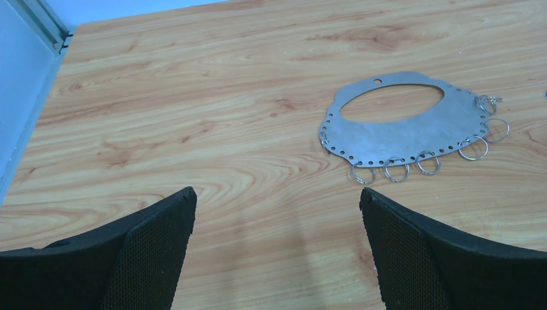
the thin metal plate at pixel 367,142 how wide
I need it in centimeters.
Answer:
16.2 cm
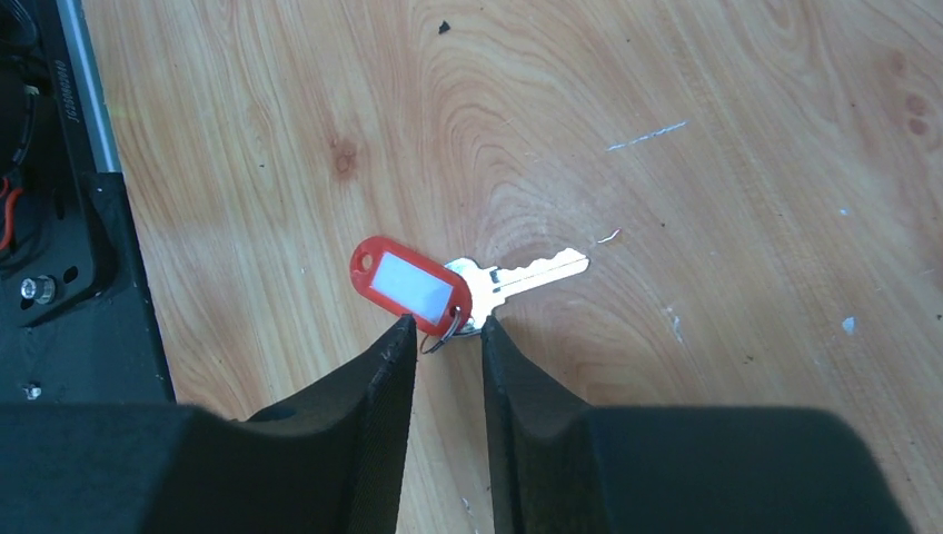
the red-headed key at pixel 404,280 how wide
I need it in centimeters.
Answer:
2.2 cm
